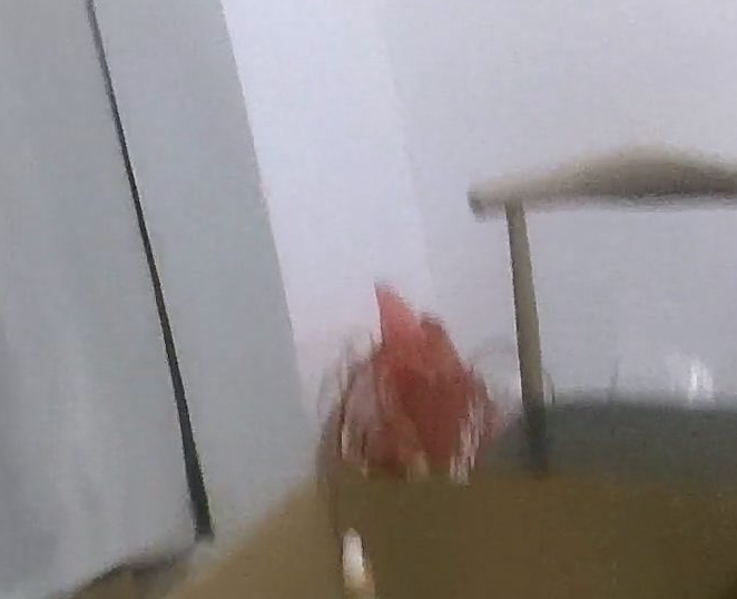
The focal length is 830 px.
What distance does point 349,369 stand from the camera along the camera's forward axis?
1485 mm

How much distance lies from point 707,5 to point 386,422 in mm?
1018

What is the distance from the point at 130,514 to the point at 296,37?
3.044ft

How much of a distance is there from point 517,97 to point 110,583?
1231 millimetres

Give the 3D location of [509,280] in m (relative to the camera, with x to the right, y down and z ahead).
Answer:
(0.303, -0.049, 1.774)

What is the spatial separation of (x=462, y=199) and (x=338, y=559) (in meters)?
1.330

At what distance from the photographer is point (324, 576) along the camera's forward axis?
50.0cm

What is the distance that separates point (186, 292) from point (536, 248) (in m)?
0.744

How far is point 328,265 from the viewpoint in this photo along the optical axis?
1.486 metres

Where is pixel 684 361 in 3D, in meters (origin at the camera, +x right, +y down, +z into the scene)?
(0.671, 0.096, 1.666)

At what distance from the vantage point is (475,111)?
5.618ft

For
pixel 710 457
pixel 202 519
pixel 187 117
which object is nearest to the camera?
pixel 710 457

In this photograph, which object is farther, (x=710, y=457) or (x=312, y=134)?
(x=312, y=134)

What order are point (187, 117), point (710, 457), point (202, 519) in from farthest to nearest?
1. point (202, 519)
2. point (187, 117)
3. point (710, 457)

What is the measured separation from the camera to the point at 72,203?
1355 millimetres

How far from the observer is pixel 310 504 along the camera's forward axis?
0.490 metres

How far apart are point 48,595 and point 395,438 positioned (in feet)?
2.150

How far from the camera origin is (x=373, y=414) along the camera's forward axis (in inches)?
53.36

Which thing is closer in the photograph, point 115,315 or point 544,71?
point 115,315

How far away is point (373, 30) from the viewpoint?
170.5 centimetres

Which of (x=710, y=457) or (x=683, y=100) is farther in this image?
(x=683, y=100)

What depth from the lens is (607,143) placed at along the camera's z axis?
1.617 m

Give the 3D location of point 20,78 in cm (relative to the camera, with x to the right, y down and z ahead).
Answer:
(-55.0, -39.2, 127.2)
